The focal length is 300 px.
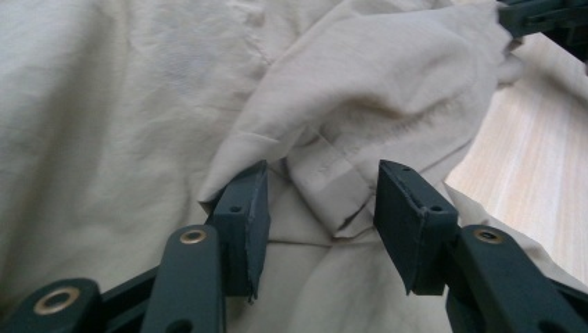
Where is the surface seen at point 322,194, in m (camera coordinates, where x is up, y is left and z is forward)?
(-0.010, -0.010, 0.102)

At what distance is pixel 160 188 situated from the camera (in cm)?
9.8

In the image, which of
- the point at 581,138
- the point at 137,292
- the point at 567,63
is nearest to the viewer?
the point at 137,292

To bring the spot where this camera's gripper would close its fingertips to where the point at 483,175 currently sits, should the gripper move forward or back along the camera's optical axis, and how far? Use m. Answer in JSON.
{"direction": "forward", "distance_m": 0.067}

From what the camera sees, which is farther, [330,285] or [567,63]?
[567,63]

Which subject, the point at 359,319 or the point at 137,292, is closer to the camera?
the point at 137,292

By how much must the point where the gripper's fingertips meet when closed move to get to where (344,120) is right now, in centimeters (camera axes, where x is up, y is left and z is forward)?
(2.7, -1.1, 1.0)

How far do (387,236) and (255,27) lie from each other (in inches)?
4.98

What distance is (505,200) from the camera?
175 mm

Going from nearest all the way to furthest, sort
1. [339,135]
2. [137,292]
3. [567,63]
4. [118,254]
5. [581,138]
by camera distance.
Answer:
1. [137,292]
2. [118,254]
3. [339,135]
4. [581,138]
5. [567,63]

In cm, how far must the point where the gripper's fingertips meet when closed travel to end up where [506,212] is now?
12.6

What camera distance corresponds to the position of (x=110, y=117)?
0.11 m

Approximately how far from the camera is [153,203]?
0.331 ft

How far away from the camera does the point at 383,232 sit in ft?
0.30

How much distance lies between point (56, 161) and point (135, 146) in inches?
0.93

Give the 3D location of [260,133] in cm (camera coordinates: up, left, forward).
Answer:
(1.0, 1.0, 8.9)

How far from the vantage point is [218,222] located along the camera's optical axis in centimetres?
6.8

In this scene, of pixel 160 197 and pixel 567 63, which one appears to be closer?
pixel 160 197

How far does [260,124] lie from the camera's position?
90mm

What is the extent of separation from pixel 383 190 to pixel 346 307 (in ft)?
0.12

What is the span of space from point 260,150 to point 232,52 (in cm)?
7.2

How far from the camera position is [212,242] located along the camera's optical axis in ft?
0.20

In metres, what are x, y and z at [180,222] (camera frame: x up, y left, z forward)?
(-0.017, 0.034, 0.090)

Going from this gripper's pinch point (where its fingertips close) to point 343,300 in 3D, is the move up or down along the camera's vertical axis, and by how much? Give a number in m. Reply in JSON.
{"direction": "down", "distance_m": 0.033}

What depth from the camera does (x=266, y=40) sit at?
0.15m

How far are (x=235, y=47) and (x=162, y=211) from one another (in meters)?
0.09

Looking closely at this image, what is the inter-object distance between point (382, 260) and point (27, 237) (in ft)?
0.35
